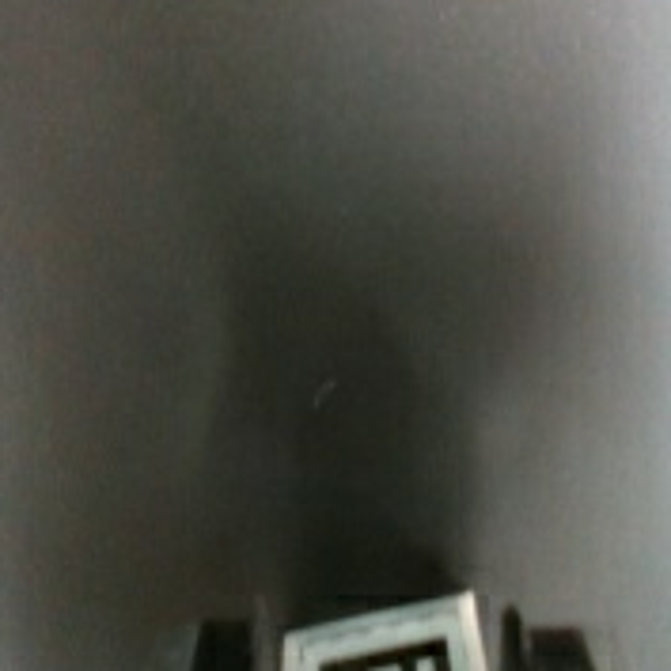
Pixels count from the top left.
| point (153, 570) depth from viewpoint | 4in |
| point (509, 119) distance to camera | 3in |
| real distance point (509, 119) to point (111, 153) | 2in |
| camera-to-point (331, 407) distance | 4in |
